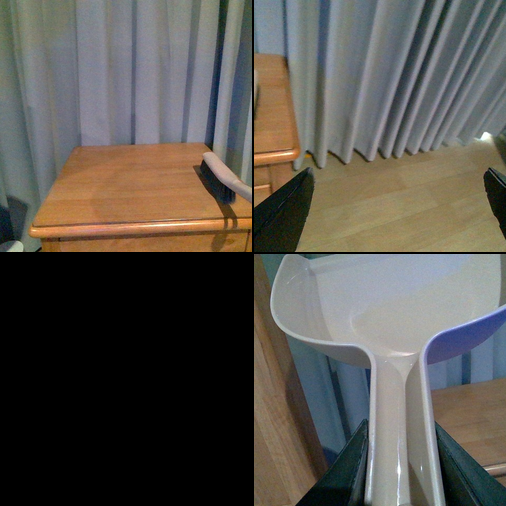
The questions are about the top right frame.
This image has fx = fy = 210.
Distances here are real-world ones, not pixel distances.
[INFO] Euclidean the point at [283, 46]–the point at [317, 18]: 13 centimeters
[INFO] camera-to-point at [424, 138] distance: 125 centimeters
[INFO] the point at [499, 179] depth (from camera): 9 centimeters
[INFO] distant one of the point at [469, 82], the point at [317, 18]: the point at [469, 82]
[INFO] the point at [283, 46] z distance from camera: 62 centimeters
